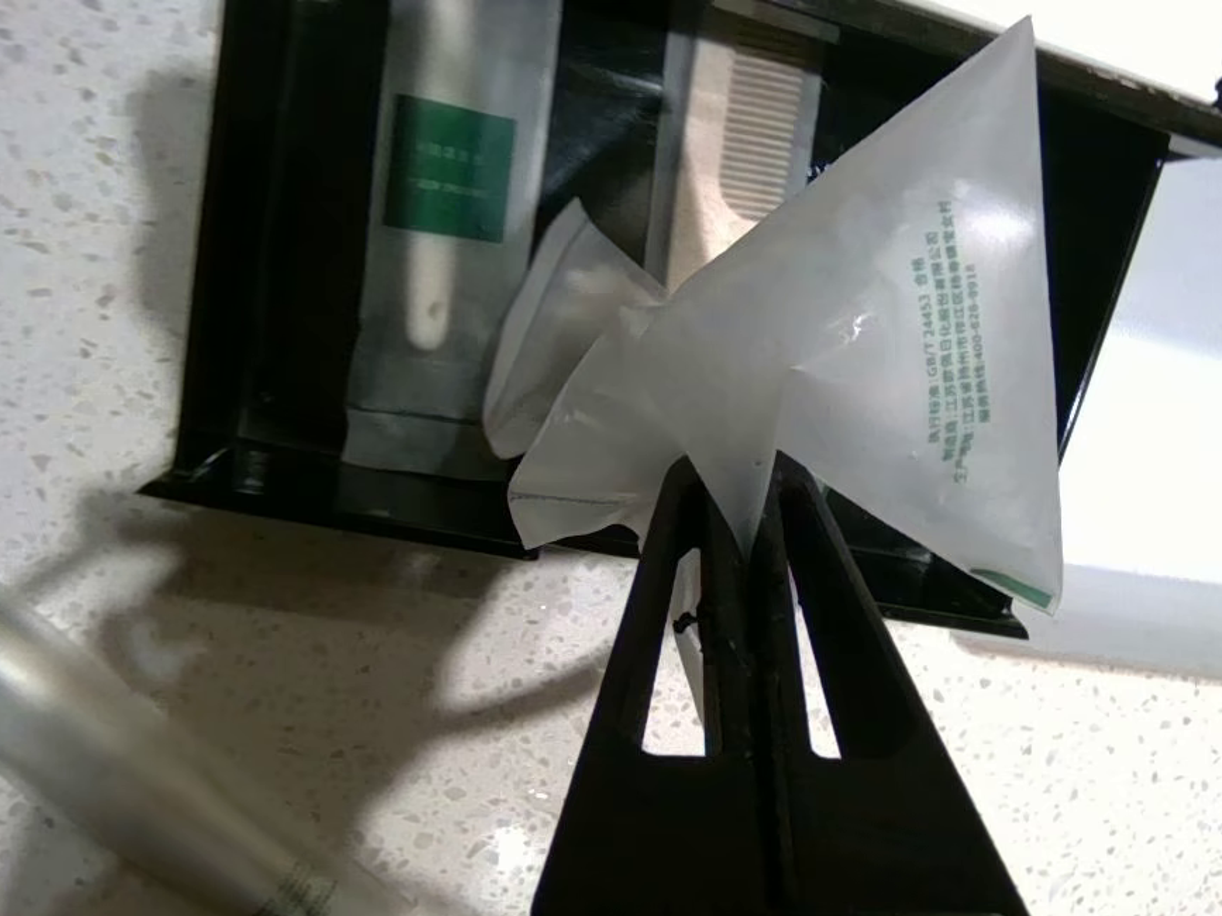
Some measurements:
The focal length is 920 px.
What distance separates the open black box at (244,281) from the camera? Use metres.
That's 0.212 metres.
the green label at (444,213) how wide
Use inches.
Approximately 1.0 inches.
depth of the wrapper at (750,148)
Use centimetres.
22.8 centimetres or so.
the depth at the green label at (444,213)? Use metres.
The depth is 0.213 metres.
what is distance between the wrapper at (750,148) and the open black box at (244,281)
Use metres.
Approximately 0.125 metres.
